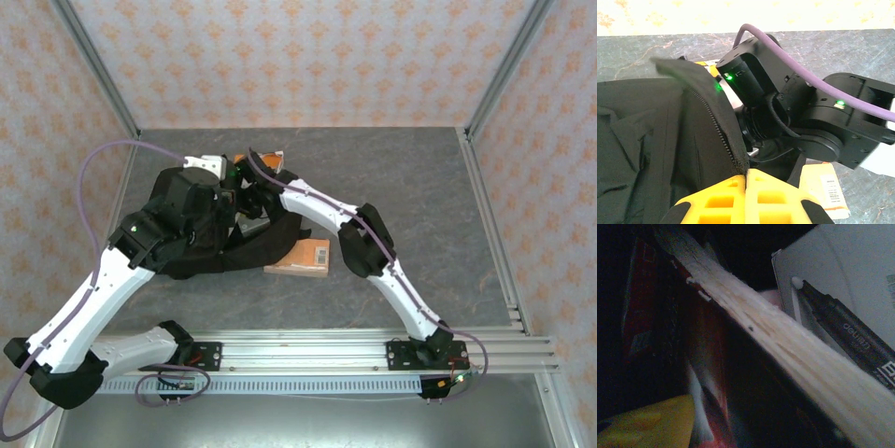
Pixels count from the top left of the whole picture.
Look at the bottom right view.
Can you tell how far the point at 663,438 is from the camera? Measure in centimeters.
6.2 centimeters

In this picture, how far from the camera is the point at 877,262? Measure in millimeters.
101 millimeters

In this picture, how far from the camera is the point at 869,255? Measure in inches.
4.1 inches

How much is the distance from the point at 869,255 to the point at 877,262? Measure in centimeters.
0.6 centimeters

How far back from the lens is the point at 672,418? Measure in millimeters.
69 millimeters

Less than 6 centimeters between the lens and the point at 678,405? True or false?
false

